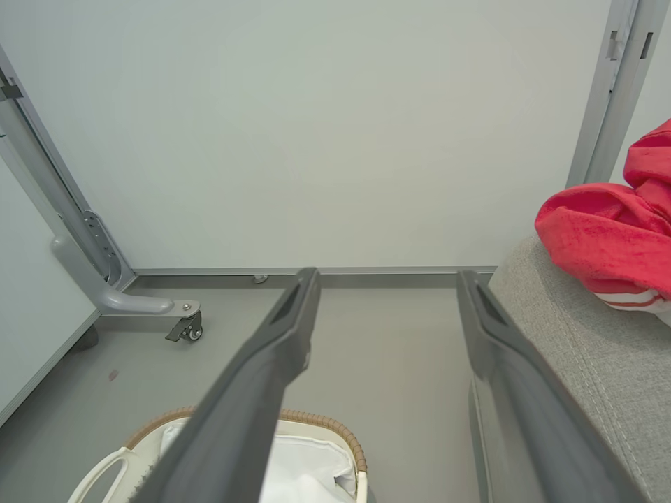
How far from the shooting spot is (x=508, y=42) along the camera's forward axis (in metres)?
0.469

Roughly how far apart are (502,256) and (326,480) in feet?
1.690

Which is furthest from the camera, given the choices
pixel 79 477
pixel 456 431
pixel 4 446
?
pixel 4 446

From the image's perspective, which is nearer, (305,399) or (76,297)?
(305,399)

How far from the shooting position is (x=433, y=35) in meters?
0.482

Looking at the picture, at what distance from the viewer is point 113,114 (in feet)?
2.102

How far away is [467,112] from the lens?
1.747ft

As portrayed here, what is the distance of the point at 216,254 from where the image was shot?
801 millimetres

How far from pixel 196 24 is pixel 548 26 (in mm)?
517

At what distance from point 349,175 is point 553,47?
0.376m

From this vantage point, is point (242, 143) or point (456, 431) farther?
point (242, 143)

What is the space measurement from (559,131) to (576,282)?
369mm

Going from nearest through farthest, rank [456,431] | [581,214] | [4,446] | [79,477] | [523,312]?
[581,214], [523,312], [456,431], [79,477], [4,446]

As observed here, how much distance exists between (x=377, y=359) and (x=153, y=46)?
25.35 inches

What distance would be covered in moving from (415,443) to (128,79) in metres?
0.745

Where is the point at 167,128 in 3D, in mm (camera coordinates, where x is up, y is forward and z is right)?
(219, 642, -298)

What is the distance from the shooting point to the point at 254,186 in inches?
26.83

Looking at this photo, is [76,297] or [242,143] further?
[76,297]

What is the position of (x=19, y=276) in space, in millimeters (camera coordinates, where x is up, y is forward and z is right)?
(-42, 609, -522)

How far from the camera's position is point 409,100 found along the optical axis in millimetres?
541

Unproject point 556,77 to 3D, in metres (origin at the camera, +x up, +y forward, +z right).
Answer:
(0.266, 0.480, 0.335)

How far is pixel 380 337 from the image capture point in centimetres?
68.1

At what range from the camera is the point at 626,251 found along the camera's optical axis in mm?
206
